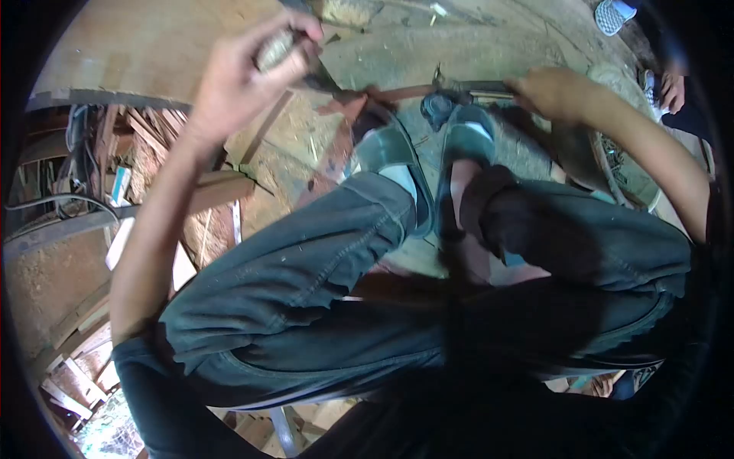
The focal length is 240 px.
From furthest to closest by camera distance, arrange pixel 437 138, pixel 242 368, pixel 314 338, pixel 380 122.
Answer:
1. pixel 437 138
2. pixel 380 122
3. pixel 314 338
4. pixel 242 368

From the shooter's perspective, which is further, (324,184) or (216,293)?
(324,184)

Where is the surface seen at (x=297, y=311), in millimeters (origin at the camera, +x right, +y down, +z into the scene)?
(-72, 82, 238)

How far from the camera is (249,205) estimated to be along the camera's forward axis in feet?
1.876

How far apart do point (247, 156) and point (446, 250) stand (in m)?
0.530

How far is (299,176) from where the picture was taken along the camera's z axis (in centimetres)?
52.7

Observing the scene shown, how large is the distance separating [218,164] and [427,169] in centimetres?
54.6

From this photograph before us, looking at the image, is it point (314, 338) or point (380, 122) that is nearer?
point (314, 338)

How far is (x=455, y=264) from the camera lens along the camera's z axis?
0.491 meters

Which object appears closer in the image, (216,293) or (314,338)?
(216,293)

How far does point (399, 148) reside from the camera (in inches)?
15.94

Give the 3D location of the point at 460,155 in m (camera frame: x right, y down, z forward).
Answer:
(0.171, -0.140, 0.377)

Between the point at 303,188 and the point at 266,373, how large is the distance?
424mm

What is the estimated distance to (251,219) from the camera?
0.580 metres

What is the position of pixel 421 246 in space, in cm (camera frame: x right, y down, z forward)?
(12.7, 2.6, 51.1)

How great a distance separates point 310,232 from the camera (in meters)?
0.292

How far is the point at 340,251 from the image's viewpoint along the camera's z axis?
0.293 meters

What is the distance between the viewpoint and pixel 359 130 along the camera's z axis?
1.293 ft

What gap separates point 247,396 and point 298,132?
517mm

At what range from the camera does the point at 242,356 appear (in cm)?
18.2

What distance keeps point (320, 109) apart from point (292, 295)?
1.144 ft

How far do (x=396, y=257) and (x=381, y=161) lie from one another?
0.222 m

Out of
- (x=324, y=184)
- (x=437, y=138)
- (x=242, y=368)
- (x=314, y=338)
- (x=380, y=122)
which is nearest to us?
(x=242, y=368)
